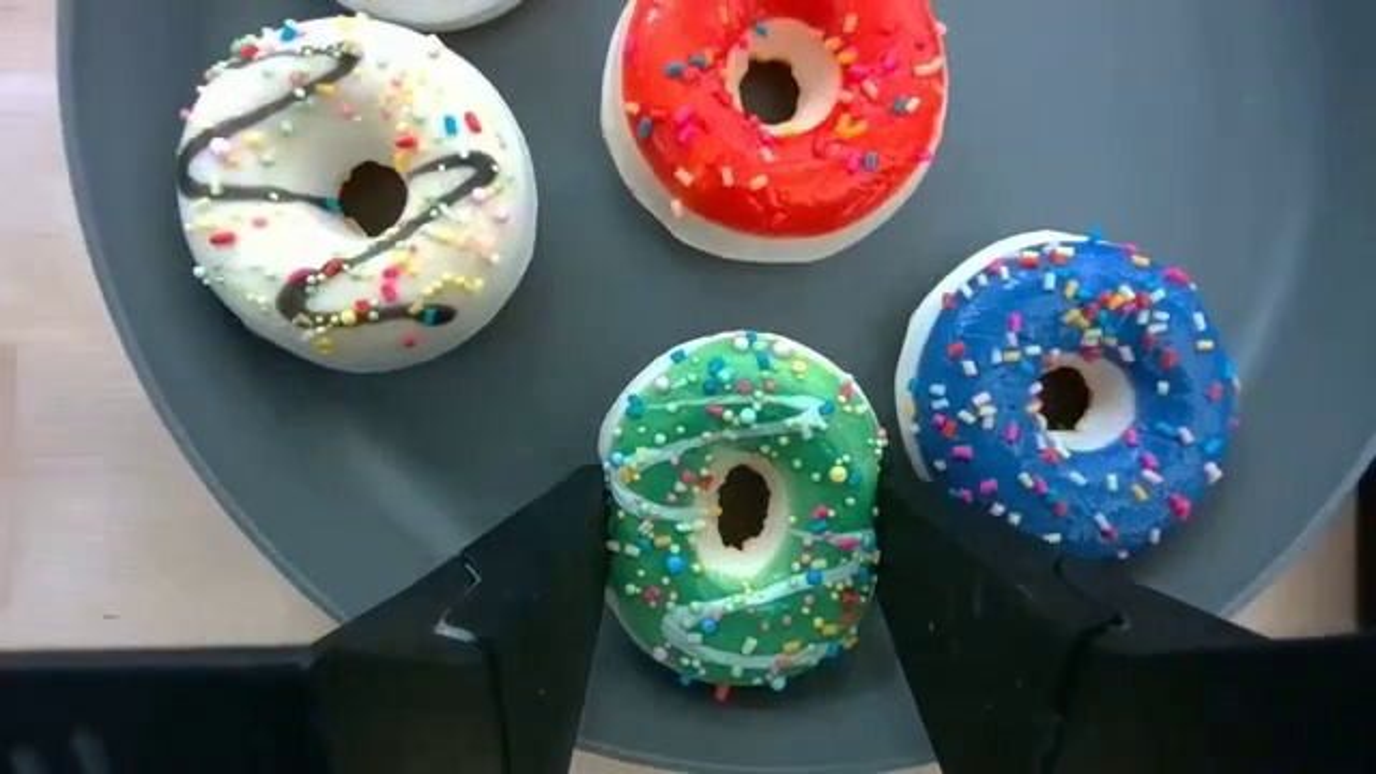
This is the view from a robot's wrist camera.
the grey plate at 1164,119 → the blue donut at 1067,379 length (cm): 5
the green donut at 742,416 est. width (cm): 4
the grey plate depth value (cm): 11
